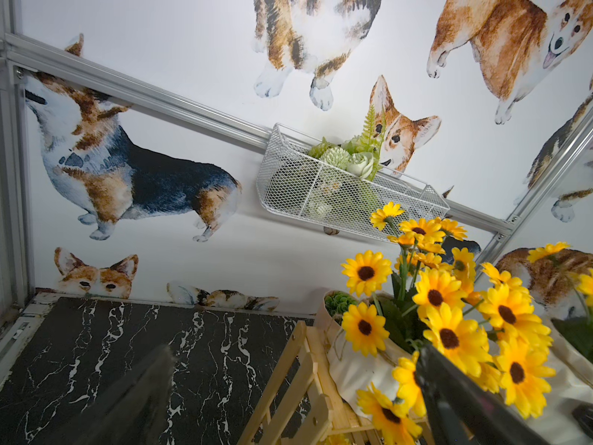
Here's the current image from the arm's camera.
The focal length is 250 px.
Query: Is it the case that point column 385, row 99 lies farther from the camera than point column 474, row 363? Write 1 for yes and 0 for no.
Result: 1
Query: farther from camera: point column 139, row 216 or point column 466, row 138?
Result: point column 466, row 138
Query: If I'm looking through this camera, how far away is point column 524, row 338? [meters]
Result: 0.15m
